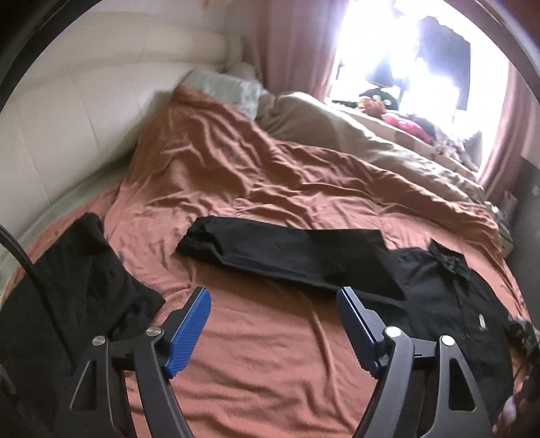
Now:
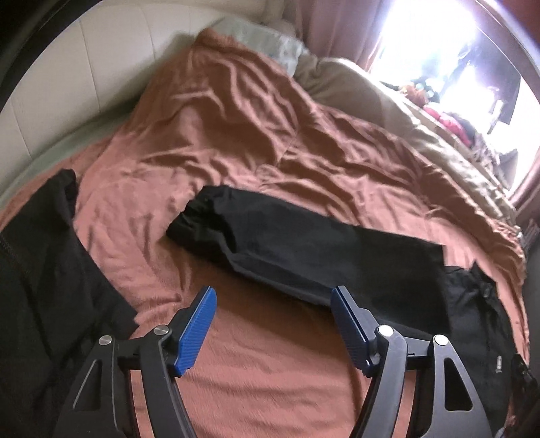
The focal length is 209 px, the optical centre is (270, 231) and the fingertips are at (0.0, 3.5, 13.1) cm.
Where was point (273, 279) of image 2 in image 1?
[248, 267]
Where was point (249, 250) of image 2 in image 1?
[232, 252]
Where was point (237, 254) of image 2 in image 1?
[224, 255]
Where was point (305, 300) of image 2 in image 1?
[273, 277]
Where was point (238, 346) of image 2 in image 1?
[229, 310]
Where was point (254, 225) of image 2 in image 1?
[233, 237]
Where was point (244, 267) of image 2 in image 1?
[229, 262]
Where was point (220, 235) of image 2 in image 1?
[212, 245]
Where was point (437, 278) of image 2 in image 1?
[376, 254]
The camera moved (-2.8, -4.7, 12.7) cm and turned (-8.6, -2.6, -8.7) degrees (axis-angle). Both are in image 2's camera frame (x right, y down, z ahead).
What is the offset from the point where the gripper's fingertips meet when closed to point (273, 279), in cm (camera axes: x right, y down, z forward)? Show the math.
Same point in image 1: (248, 267)
Lens distortion: small
With the camera's turn undone = (248, 267) rotated by (8.6, 2.6, 8.7) degrees = (255, 232)
Shift in y = 232 − 279 = -47 px
Pixels from centre = 232 − 231 = 1 px
Depth = (focal length × move down − pixels from centre × move ahead) / shift = (209 × (-4.7) − 1 × 12.7) / (-47) = (-982.3 − 12.7) / (-47) = -995 / (-47) = 21.2 cm
Right of the camera = (x − centre x) × depth / focal length = (273 − 270) × 21.2 / 209 = 0.3 cm
Down from the camera = (y − centre y) × depth / focal length = (279 − 231) × 21.2 / 209 = 4.9 cm
From the fingertips = (right, down, depth) − fingertips = (0.3, 4.9, 21.2) − (0.0, 3.5, 13.1) = (0.3, 1.4, 8.1) cm
Is that point where the fingertips would close? no
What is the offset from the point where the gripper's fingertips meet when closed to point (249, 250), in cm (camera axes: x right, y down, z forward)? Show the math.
Same point in image 1: (232, 252)
Lens distortion: small
With the camera's turn undone = (232, 252) rotated by (8.6, 2.6, 8.7) degrees = (241, 215)
Shift in y = 215 − 250 = -35 px
Pixels from centre = 215 − 231 = -16 px
Depth = (focal length × move down − pixels from centre × move ahead) / shift = (209 × (-4.7) − (-16) × 12.7) / (-35) = (-982.3 − (-203.2)) / (-35) = -779.1 / (-35) = 22.3 cm
Right of the camera = (x − centre x) × depth / focal length = (249 − 270) × 22.3 / 209 = -2.2 cm
Down from the camera = (y − centre y) × depth / focal length = (250 − 231) × 22.3 / 209 = 2.0 cm
From the fingertips = (right, down, depth) − fingertips = (-2.2, 2.0, 22.3) − (0.0, 3.5, 13.1) = (-2.2, -1.5, 9.2) cm
Is that point where the fingertips would close? no
